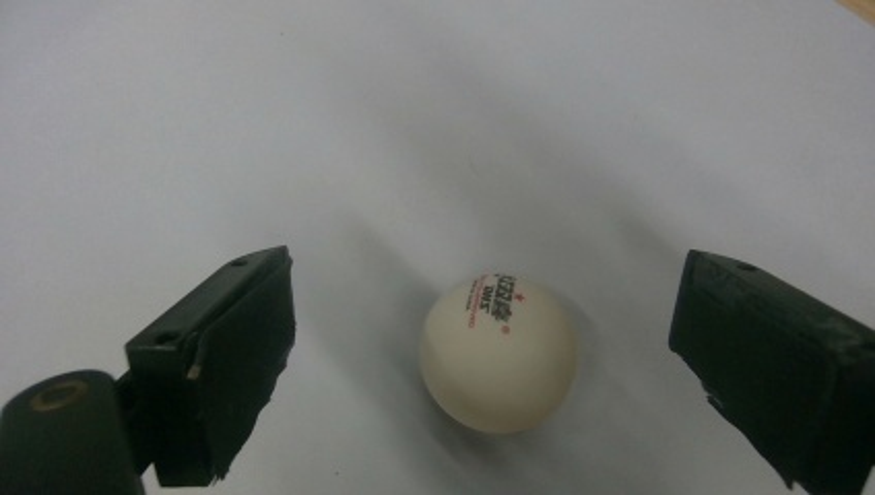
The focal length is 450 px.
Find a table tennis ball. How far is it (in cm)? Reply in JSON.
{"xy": [500, 337], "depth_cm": 10.1}
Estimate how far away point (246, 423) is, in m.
0.068
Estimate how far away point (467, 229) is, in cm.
15.0
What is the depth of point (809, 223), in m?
0.149
